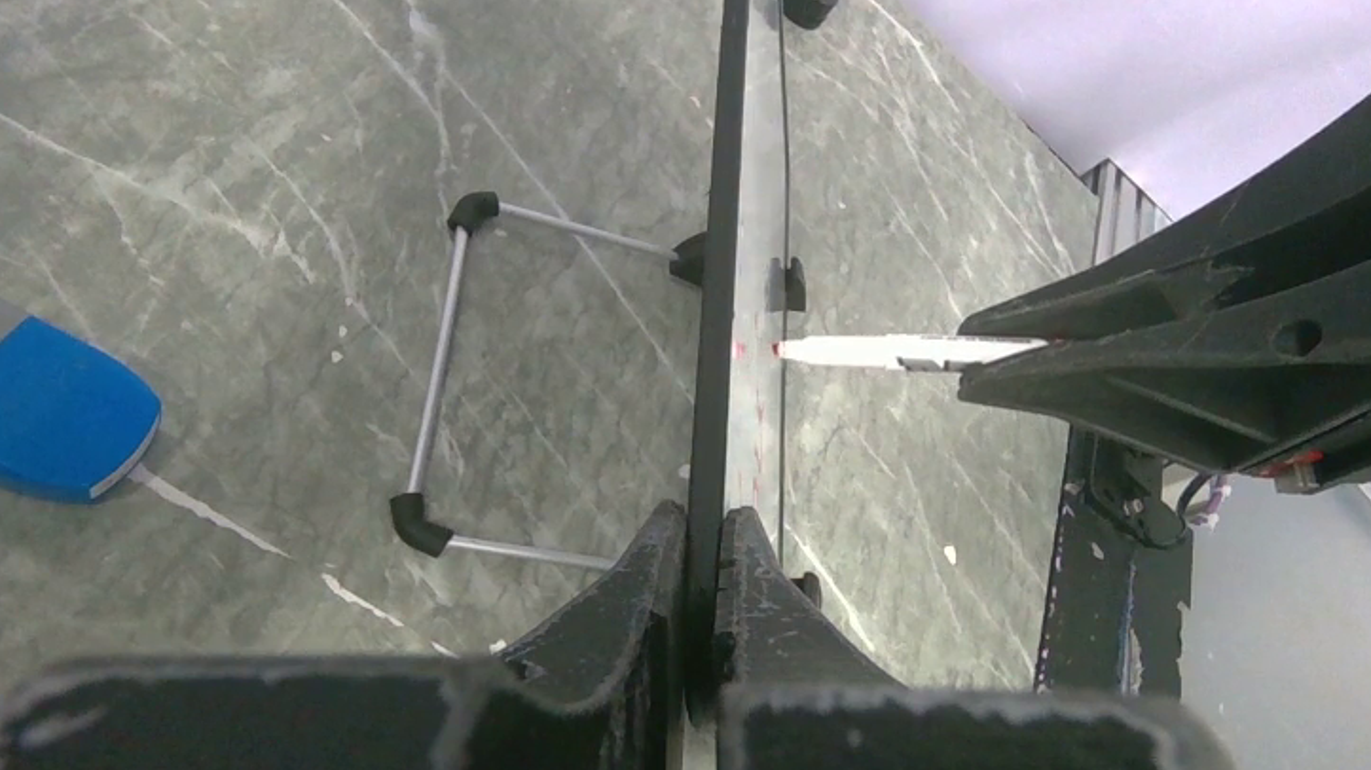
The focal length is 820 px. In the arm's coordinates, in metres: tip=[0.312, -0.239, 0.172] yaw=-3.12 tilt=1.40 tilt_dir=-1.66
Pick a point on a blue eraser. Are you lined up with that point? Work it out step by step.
Blue eraser: at (52, 412)
Where the gripper would land if it went straight down: (464, 672)
Gap right in the image ≈ -0.130 m
Gap up in the image ≈ 0.052 m
Image right, in the arm's axes = (cos(yaw), sin(yaw)) = (cos(-3.12), sin(-3.12)) = (-1.000, -0.022)
Image up, in the arm's axes = (-sin(yaw), cos(yaw)) = (0.022, -1.000)
Move = gap right × image right + gap up × image up = -0.130 × (-1.000, -0.022) + 0.052 × (0.022, -1.000) = (0.131, -0.049) m
Target = tip + move = (0.312, -0.239) + (0.131, -0.049) = (0.443, -0.288) m
Length of the move = √(0.131² + (-0.049)²) = 0.140 m
Lined up (within 0.02 m)? 0.140 ≥ 0.02, so no
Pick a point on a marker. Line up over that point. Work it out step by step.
Marker: at (884, 353)
Where the gripper would land if it went straight down: (464, 672)
Gap right in the image ≈ 0.060 m
Gap up in the image ≈ 0.066 m
Image right, in the arm's axes = (cos(yaw), sin(yaw)) = (cos(-3.12), sin(-3.12)) = (-1.000, -0.022)
Image up, in the arm's axes = (-sin(yaw), cos(yaw)) = (0.022, -1.000)
Move = gap right × image right + gap up × image up = 0.060 × (-1.000, -0.022) + 0.066 × (0.022, -1.000) = (-0.059, -0.067) m
Target = tip + move = (0.312, -0.239) + (-0.059, -0.067) = (0.253, -0.306) m
Length of the move = √((-0.059)² + (-0.067)²) = 0.089 m
Lined up before the move (within 0.02 m)? 0.089 ≥ 0.02, so no
